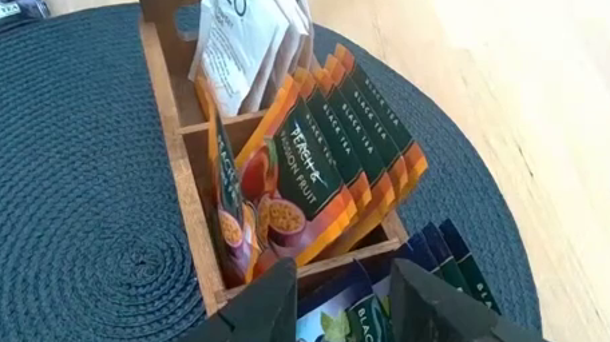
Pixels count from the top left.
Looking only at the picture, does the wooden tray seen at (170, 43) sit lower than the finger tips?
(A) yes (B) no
B
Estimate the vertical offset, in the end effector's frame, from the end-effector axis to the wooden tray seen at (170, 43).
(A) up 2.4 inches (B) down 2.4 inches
A
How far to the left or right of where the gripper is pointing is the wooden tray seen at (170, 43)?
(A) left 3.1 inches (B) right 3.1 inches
A
